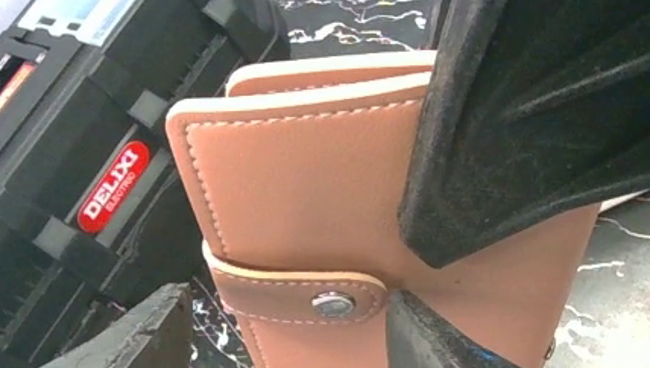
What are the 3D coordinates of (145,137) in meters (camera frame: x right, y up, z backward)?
(-0.140, 0.035, -0.505)

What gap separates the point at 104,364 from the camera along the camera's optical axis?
92 mm

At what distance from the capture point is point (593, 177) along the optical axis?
4.51 inches

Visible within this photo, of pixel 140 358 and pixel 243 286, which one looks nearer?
pixel 140 358

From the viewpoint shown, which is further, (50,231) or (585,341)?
(50,231)

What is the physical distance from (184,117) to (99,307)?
1.371 feet

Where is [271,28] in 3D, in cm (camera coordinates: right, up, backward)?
(-4.6, 13.0, -55.9)

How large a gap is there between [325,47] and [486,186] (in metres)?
0.596

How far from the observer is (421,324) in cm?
11.5

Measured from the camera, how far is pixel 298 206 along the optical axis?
0.127 m

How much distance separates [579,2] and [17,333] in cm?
46.2

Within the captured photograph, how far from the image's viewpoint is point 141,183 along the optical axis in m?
0.509

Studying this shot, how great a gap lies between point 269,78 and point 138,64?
407 mm

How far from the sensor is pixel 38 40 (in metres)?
0.534

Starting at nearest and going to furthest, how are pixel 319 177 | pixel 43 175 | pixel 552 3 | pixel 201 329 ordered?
1. pixel 552 3
2. pixel 319 177
3. pixel 43 175
4. pixel 201 329

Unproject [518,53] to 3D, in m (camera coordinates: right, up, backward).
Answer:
(0.028, 0.019, -0.099)

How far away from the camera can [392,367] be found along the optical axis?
136 mm

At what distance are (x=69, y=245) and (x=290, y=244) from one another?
377mm

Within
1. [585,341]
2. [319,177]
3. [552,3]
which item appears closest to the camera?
[552,3]

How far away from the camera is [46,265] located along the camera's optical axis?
46.8 centimetres

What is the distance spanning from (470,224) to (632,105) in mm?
34

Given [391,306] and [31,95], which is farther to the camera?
[31,95]

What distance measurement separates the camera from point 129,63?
491 mm
